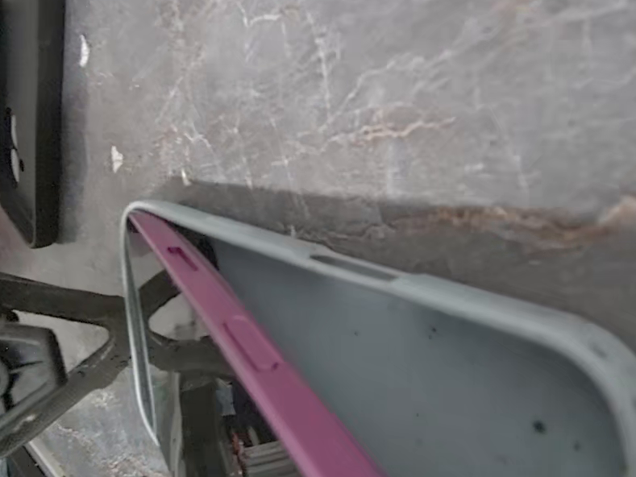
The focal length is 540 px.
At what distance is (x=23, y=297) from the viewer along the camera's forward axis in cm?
19.6

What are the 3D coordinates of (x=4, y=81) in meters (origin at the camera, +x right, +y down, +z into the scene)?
(-0.155, -0.072, 0.277)

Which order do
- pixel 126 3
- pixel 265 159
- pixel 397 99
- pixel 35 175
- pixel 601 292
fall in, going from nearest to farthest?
pixel 601 292, pixel 397 99, pixel 265 159, pixel 126 3, pixel 35 175

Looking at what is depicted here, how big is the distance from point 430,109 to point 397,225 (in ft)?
0.067

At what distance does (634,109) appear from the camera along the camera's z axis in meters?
0.070

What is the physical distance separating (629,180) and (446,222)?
0.029 metres

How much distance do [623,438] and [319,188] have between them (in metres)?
0.070

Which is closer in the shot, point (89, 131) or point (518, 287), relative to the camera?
point (518, 287)

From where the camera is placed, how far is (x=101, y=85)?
0.652 feet

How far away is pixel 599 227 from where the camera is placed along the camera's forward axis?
0.075m

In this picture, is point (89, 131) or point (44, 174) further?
point (44, 174)

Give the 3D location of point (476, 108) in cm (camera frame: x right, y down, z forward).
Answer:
(2.5, -1.9, 8.7)

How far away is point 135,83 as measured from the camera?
177 millimetres

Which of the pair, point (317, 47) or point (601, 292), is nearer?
point (601, 292)

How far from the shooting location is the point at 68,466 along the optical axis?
0.302 m

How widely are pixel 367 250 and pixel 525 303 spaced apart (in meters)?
0.034

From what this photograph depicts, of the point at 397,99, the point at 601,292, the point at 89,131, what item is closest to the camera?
the point at 601,292

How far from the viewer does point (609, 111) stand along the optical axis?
72mm

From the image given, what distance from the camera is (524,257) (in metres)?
0.083

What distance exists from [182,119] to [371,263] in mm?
78

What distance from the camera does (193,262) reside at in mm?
118

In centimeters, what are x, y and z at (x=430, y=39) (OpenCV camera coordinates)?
(1.9, -3.1, 9.2)

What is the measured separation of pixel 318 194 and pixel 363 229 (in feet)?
0.047
